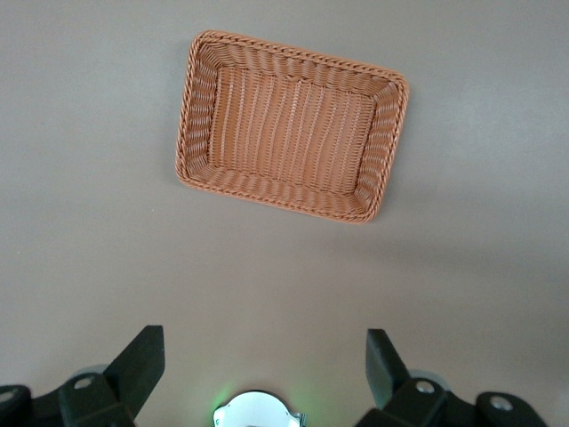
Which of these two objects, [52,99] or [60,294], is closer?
[52,99]

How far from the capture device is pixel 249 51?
532mm

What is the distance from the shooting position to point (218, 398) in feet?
2.430

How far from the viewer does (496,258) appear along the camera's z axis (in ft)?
2.114

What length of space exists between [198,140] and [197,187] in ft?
0.277

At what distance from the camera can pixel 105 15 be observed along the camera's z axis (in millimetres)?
573

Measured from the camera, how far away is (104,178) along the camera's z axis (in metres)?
0.638

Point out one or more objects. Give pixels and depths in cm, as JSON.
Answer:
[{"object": "brown basket", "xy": [195, 132], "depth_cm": 57.9}]

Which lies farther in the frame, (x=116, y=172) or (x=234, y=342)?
(x=234, y=342)

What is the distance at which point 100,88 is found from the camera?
1.972 ft

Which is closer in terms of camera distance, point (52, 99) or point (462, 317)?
point (52, 99)

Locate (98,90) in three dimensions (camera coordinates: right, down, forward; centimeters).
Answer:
(-33.3, -22.4, 60.2)

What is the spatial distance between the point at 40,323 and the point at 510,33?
1034mm

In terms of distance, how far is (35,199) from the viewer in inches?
25.68

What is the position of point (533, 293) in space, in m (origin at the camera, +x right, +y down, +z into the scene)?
(0.475, 0.146, 0.658)

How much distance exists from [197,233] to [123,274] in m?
0.178

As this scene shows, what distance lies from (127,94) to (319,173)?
0.366 meters

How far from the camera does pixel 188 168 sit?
579 millimetres
